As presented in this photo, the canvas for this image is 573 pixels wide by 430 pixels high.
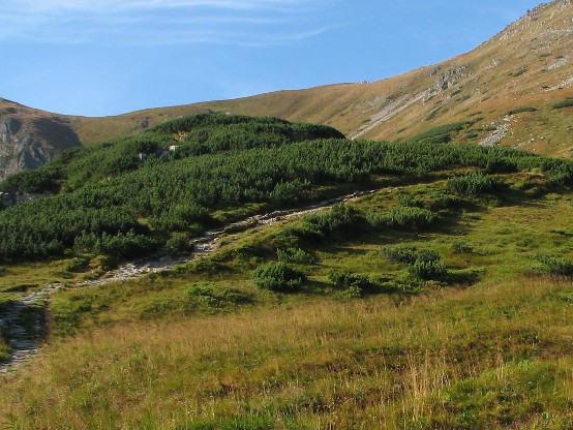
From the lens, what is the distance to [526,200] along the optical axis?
38054 millimetres

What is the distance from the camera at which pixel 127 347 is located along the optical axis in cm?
1418

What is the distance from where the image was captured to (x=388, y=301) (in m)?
20.4

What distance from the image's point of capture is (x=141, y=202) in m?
35.3

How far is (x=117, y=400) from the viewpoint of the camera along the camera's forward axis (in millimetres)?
10098

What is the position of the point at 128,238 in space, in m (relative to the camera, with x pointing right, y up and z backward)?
(-7.90, -1.25, -28.44)

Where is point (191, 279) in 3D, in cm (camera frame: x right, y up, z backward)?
(-417, -294, -2476)

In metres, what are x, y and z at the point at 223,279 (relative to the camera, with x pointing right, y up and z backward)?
(-2.77, -2.97, -24.91)

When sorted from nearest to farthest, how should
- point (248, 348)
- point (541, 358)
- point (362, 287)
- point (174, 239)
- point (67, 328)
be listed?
point (541, 358) → point (248, 348) → point (67, 328) → point (362, 287) → point (174, 239)

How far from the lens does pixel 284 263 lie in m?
26.1

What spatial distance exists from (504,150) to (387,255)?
30503 mm

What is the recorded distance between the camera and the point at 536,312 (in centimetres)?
1503

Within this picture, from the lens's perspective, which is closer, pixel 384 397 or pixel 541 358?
pixel 384 397

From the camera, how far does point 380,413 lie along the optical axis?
8320 millimetres

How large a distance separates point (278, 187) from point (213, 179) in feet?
16.3

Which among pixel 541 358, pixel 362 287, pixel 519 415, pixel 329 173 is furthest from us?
pixel 329 173

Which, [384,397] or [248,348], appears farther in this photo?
[248,348]

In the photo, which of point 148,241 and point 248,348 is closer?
point 248,348

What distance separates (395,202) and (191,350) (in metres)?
24.8

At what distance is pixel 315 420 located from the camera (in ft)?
27.1

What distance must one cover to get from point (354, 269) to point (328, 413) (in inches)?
688

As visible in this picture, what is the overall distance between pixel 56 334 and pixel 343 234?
16820 mm

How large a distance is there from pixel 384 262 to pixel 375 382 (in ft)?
56.0
